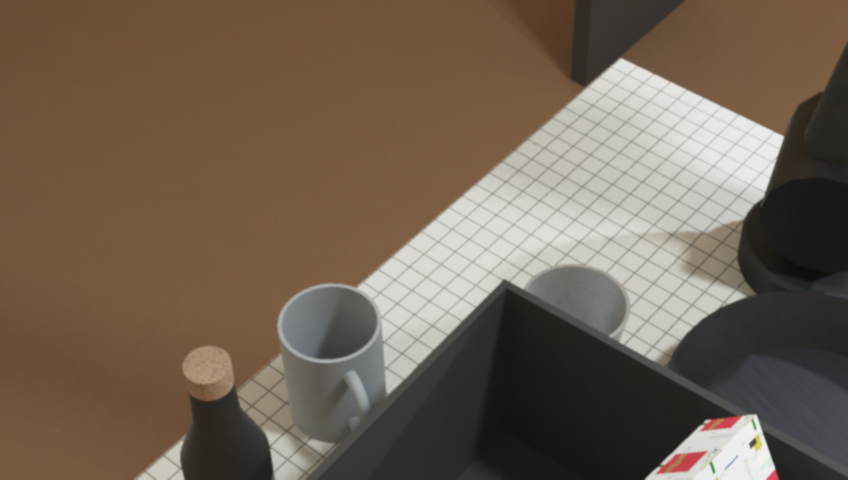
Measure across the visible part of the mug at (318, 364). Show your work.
Actual size: about 7.6 cm
Opposite edges: (283, 367), (383, 359)
Size in pixels = sqrt((383 - 283)^2 + (367 - 359)^2) = 100 px
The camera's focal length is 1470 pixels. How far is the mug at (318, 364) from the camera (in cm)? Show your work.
Depth = focal length * actual size / size in pixels = 1470 * 7.6 / 100 = 111.7 cm
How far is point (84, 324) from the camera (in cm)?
235.1
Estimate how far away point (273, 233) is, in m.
2.481
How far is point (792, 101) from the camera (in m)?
2.684
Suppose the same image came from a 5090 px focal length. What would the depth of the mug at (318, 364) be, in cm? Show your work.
Depth = focal length * actual size / size in pixels = 5090 * 7.6 / 100 = 386.8 cm
